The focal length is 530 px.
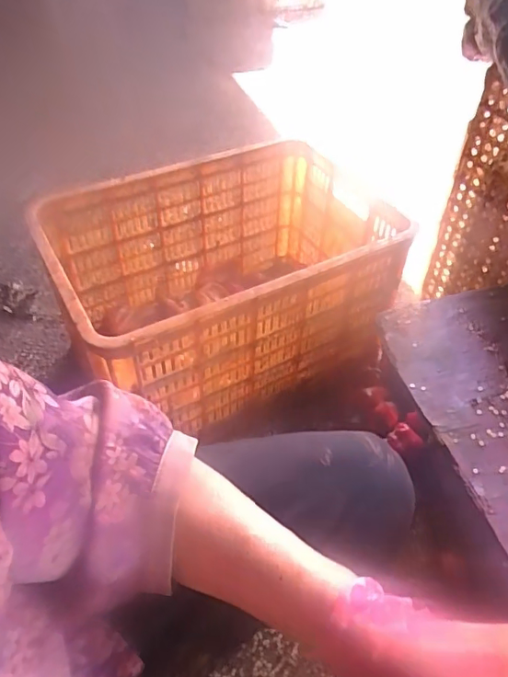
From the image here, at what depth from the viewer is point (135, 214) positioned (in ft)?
2.976

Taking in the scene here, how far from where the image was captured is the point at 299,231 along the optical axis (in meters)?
1.083

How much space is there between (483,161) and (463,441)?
0.578m

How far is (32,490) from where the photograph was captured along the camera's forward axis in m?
0.280

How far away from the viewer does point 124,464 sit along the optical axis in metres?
0.330

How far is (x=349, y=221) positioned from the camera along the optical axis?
0.982 meters

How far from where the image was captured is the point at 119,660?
366mm

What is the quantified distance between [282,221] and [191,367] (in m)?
0.482

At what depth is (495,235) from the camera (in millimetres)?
878

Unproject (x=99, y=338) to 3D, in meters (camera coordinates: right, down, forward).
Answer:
(-0.181, 0.001, 0.619)

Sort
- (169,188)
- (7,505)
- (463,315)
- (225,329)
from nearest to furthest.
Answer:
(7,505)
(463,315)
(225,329)
(169,188)

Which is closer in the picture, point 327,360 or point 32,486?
point 32,486

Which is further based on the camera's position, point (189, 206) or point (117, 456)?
point (189, 206)

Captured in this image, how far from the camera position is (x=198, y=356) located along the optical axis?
73.0cm

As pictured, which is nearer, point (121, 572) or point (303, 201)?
point (121, 572)

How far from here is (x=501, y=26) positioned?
65.7cm

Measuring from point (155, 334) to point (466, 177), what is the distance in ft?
2.038

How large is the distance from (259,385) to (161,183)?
380 mm

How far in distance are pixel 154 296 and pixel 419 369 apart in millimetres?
643

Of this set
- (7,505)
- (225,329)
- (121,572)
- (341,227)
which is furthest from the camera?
(341,227)

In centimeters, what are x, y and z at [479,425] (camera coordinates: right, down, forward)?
(20.5, 7.9, 47.9)

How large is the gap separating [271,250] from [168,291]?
0.791 ft

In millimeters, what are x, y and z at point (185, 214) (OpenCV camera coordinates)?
(-125, -226, 962)
